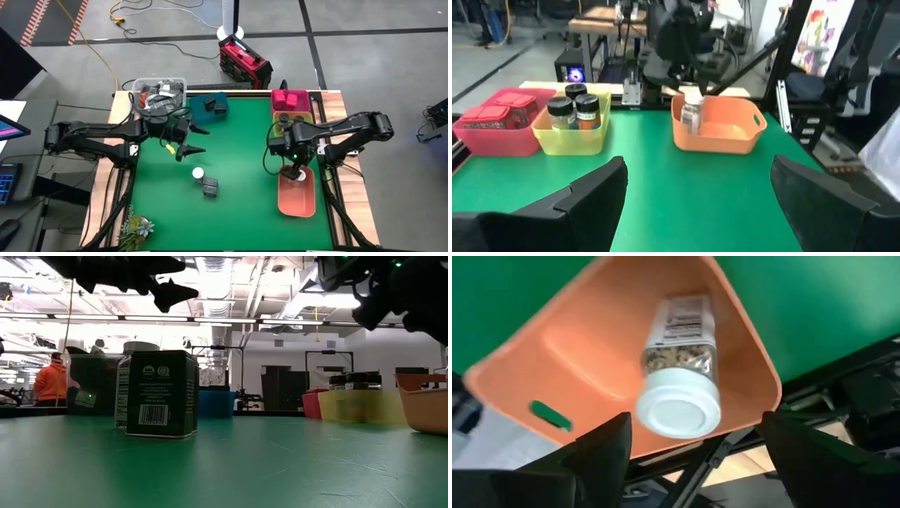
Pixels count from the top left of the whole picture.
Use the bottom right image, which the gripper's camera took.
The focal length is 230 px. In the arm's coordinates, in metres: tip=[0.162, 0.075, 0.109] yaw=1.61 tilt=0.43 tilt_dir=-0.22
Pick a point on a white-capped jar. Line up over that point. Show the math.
White-capped jar: pixel (680, 370)
Going straight down, the gripper lands at: (702, 412)
Error right in the picture: about -0.011 m
Error up in the picture: about 0.016 m
Picture right, in the arm's axes = (cos(yaw), sin(yaw)) = (cos(1.61), sin(1.61)) = (-0.039, 0.999)
Picture up, in the arm's axes = (-sin(yaw), cos(yaw)) = (-0.999, -0.039)
Move = error right * picture right + error up * picture up = -0.011 * (-0.039, 0.999) + 0.016 * (-0.999, -0.039) = (-0.016, -0.012) m
New position = tip + move = (0.162, 0.075) + (-0.016, -0.012) = (0.146, 0.063) m
Length of the move = sqrt((-0.016)^2 + (-0.012)^2) = 0.02000 m
Lined up before the move (within 0.02 m)? 0.02000 >= 0.02, so no
